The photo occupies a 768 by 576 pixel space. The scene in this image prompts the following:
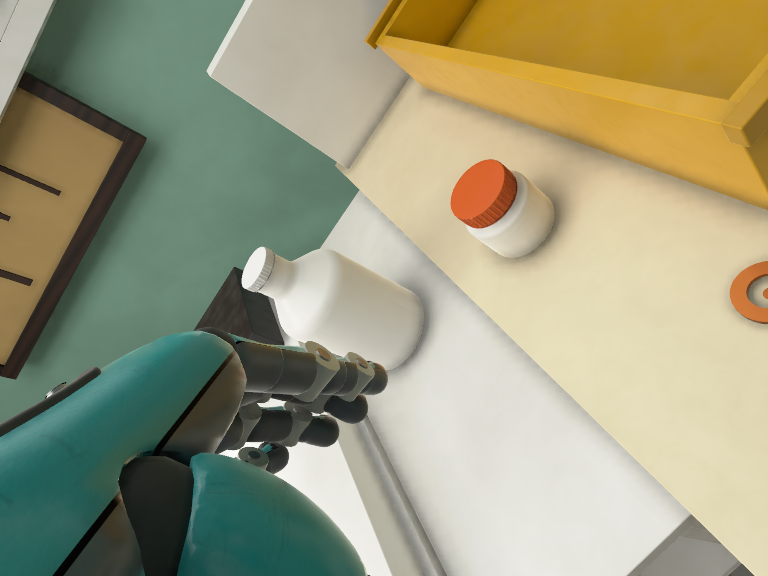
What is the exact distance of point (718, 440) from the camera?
1.604 ft

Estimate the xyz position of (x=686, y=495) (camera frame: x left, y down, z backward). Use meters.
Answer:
(-0.315, 0.216, -0.491)

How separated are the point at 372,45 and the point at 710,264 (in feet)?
2.952

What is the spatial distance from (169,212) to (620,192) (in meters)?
1.842

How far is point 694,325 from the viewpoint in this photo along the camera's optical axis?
54.6 cm

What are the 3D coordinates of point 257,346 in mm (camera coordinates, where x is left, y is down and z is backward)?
(25, 12, -94)

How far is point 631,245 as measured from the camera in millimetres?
640

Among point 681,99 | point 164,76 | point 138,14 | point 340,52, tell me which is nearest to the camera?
point 681,99

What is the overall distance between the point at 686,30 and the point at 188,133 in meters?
1.738

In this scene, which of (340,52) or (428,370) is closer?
(428,370)

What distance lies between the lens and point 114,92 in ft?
5.690

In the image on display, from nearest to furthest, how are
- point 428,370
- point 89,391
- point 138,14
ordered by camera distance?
1. point 89,391
2. point 428,370
3. point 138,14

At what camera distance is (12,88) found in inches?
57.96

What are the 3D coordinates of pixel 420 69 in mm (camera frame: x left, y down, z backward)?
(-82, -491, -1061)

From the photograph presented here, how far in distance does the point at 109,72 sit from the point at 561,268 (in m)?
1.764

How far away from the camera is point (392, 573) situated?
0.668 m

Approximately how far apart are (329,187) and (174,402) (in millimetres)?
2239

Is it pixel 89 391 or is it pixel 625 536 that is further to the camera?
pixel 625 536

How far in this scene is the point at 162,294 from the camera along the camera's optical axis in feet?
7.169

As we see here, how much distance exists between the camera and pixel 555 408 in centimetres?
67.5

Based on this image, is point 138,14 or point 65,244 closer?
point 138,14

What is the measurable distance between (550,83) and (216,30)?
157.0cm

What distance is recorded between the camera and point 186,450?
0.197 feet
